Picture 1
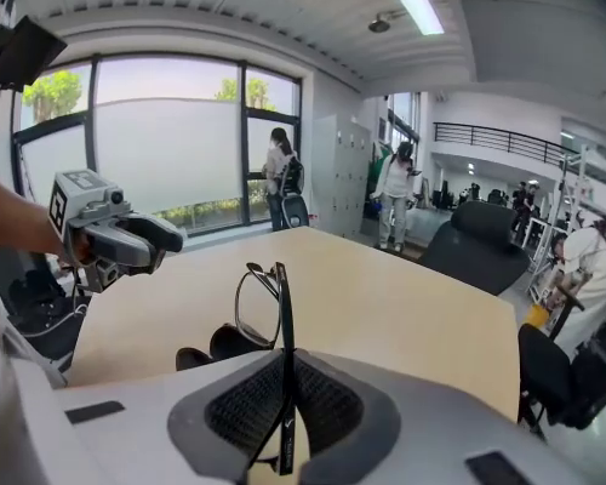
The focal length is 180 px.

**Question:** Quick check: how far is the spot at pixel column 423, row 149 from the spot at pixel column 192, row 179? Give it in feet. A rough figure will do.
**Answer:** 19 ft

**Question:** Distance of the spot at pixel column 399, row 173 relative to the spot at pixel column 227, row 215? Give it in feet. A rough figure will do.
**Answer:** 8 ft

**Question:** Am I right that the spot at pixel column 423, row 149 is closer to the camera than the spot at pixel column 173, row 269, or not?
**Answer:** no

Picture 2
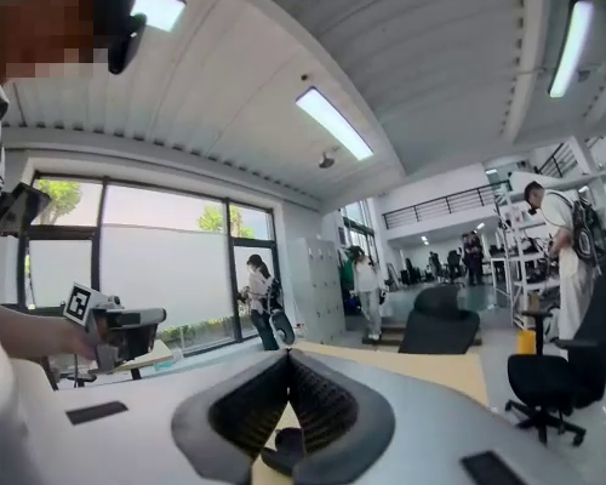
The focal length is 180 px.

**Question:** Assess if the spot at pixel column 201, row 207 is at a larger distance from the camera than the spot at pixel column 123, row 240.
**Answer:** yes

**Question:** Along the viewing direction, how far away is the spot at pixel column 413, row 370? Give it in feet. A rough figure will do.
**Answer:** 2 ft

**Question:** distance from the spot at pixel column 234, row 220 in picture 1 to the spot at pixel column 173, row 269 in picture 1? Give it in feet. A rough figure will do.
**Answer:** 7 ft

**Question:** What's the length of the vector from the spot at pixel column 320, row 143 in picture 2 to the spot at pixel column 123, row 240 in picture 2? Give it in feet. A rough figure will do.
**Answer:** 9 ft

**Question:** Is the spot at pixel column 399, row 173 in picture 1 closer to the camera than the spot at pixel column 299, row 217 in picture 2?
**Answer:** yes

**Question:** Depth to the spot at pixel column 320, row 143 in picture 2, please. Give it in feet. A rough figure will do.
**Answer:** 8 ft

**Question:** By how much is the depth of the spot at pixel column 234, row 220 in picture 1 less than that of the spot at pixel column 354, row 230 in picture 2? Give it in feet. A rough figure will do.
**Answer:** 9 ft

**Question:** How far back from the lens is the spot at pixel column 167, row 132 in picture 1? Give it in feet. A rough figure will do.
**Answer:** 5 ft

